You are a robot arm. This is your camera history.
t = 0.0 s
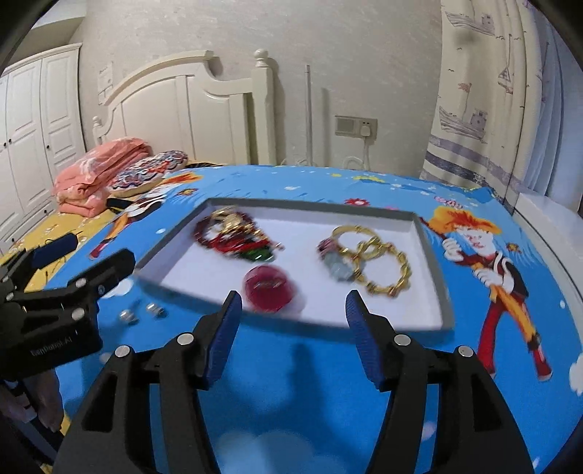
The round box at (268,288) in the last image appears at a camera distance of 7 inches.
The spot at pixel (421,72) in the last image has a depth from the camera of 23 inches.
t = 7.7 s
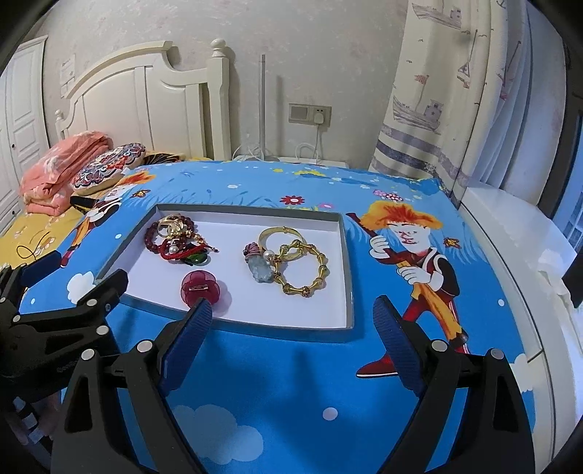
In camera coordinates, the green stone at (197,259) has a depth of 10 inches.
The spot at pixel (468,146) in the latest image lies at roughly 13 inches from the camera.
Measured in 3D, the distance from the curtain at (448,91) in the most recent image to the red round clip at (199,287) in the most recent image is 29 inches.
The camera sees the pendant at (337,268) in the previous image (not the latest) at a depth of 8 inches.
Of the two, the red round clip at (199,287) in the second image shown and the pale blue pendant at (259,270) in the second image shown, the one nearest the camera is the red round clip.
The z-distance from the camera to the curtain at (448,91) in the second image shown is 16 inches.
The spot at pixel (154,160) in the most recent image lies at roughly 32 inches from the camera.
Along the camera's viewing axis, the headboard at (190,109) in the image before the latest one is 35 inches out.
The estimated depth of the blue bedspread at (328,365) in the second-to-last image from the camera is 6 inches.
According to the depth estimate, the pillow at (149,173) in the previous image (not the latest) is 27 inches from the camera.
